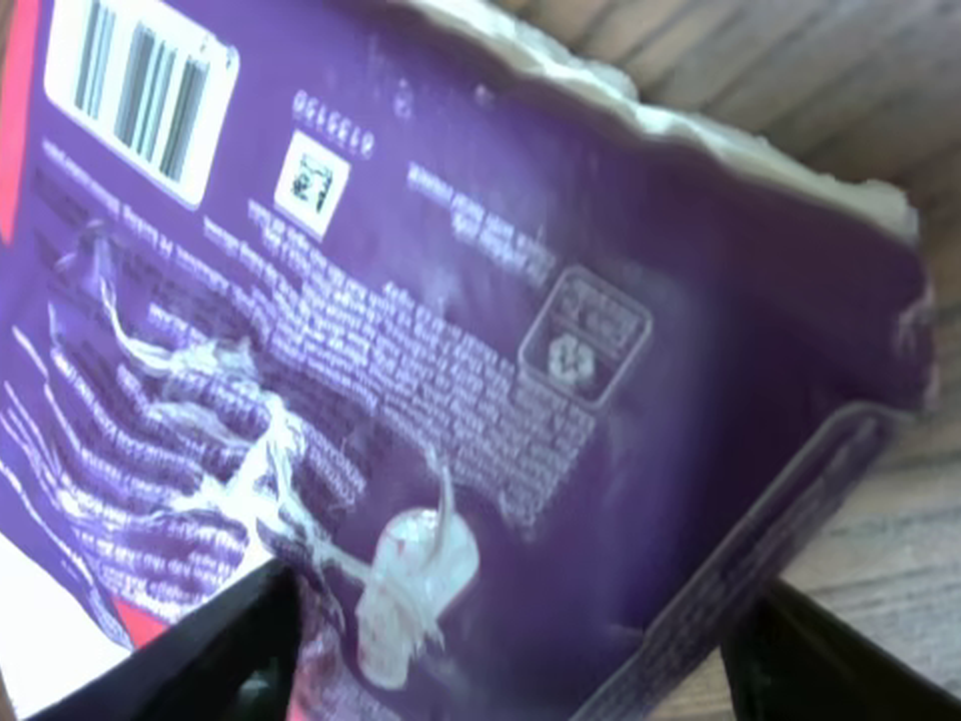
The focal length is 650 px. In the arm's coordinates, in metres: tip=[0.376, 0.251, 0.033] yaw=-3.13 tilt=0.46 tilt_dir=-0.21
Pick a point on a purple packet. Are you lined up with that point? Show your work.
Purple packet: at (449, 333)
Spot straight below the gripper: (507, 596)
Error right in the image ≈ -0.009 m
Error up in the image ≈ 0.039 m
Image right, in the arm's axes = (cos(yaw), sin(yaw)) = (cos(-3.13), sin(-3.13)) = (-1.000, -0.012)
Image up, in the arm's axes = (-sin(yaw), cos(yaw)) = (0.012, -1.000)
Move = error right * image right + error up * image up = -0.009 * (-1.000, -0.012) + 0.039 * (0.012, -1.000) = (0.009, -0.039) m
New position = tip + move = (0.376, 0.251) + (0.009, -0.039) = (0.385, 0.212) m
Distance to move = sqrt(0.009^2 + (-0.039)^2) = 0.040 m
Lined up (within 0.02 m)? 0.040 >= 0.02, so no
